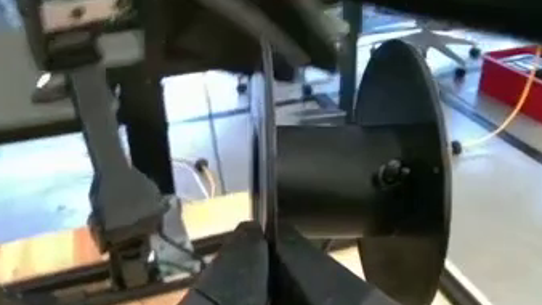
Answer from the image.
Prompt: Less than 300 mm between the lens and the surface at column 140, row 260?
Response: No.

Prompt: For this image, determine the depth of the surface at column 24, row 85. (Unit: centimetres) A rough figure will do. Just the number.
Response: 94

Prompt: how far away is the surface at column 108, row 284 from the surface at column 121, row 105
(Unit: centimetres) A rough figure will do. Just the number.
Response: 35

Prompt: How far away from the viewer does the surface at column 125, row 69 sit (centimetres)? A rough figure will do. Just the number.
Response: 86

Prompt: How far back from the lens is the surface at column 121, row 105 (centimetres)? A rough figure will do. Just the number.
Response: 90

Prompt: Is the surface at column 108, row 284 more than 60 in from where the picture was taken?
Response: No.

